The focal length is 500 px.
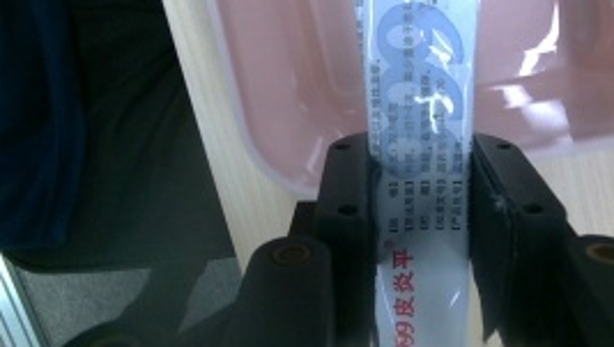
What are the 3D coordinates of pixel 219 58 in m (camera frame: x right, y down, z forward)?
(-0.047, -0.063, 0.277)

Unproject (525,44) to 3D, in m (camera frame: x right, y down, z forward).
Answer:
(0.113, -0.067, 0.244)

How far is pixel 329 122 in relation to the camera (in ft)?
0.898

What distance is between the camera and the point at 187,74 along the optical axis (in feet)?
0.929

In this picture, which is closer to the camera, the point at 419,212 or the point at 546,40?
the point at 419,212

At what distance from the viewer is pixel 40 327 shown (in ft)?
3.947

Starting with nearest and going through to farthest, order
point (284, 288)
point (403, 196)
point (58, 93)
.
point (284, 288) → point (403, 196) → point (58, 93)

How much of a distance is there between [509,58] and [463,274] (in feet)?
0.610

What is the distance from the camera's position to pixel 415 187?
0.093 metres

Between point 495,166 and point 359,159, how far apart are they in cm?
2.5

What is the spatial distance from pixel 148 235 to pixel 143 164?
0.216 feet

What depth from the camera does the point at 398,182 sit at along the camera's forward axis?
0.305ft

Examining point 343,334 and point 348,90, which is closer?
point 343,334

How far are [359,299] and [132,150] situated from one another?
30.7 cm

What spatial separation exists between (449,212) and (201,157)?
0.956 feet

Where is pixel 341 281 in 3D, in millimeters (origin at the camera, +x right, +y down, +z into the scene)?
(6, 17, 79)

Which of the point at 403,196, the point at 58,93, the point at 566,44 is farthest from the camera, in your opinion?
the point at 58,93

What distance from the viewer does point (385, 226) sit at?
96mm

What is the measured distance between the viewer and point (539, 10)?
0.779 ft

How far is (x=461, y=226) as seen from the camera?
0.307 feet

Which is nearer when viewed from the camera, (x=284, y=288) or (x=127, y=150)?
(x=284, y=288)

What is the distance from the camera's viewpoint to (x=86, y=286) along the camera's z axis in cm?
114.5
